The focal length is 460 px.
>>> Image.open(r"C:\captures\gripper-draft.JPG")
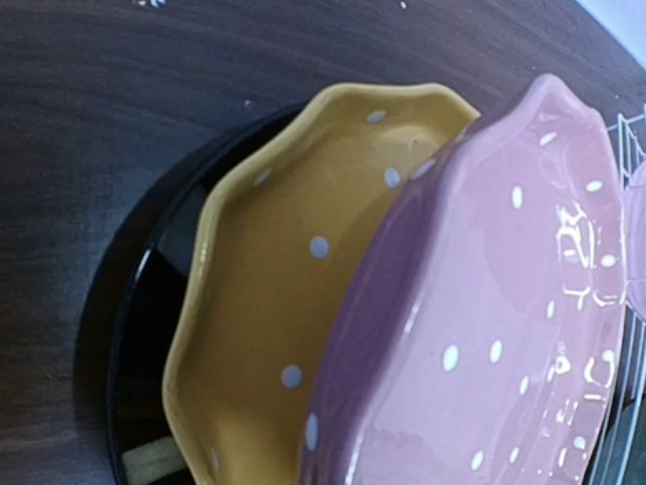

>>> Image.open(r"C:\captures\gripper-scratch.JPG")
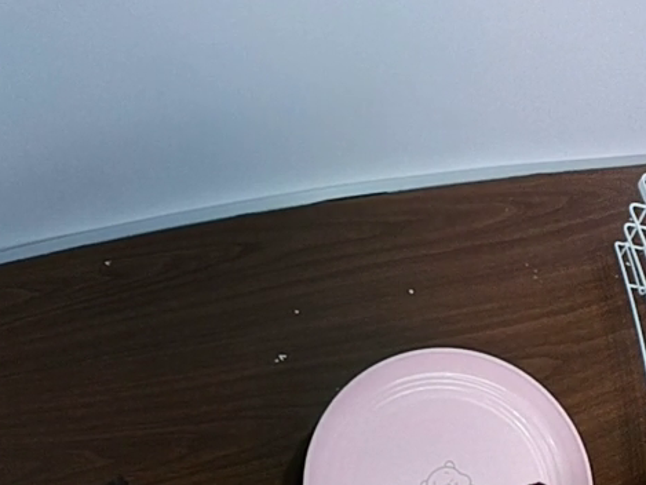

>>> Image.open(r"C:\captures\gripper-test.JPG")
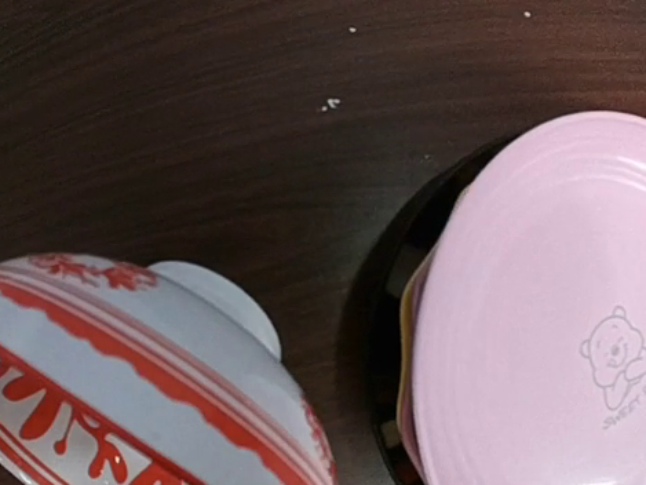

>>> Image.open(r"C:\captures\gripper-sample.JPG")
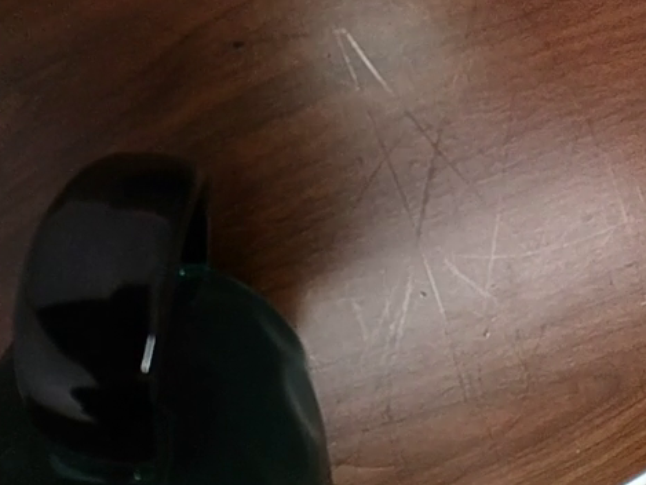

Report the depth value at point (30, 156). 13.7 cm.
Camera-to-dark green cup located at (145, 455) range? 4.8 cm.
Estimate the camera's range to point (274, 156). 14.3 cm.
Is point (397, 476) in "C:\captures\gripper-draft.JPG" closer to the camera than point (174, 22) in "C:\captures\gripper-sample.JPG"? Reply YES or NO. YES.
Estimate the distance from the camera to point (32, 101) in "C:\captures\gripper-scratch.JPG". 36.1 cm.
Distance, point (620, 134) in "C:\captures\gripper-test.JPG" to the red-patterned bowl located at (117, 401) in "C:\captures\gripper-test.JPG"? 19.3 cm.
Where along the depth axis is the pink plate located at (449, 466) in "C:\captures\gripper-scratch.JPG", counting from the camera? 27.8 cm.
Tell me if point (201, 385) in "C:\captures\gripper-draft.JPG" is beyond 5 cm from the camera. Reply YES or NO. YES.
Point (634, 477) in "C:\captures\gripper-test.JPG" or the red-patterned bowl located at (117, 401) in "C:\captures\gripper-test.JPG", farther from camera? Point (634, 477) in "C:\captures\gripper-test.JPG".
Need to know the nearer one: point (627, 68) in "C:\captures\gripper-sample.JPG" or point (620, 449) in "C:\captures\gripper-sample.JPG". Point (627, 68) in "C:\captures\gripper-sample.JPG".
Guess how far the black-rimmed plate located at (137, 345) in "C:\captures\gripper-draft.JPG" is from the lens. 11.6 cm.
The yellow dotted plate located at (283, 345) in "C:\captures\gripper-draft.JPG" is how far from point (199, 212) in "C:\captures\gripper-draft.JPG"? 4.7 cm.
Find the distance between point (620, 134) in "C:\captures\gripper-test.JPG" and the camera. 15.9 cm.
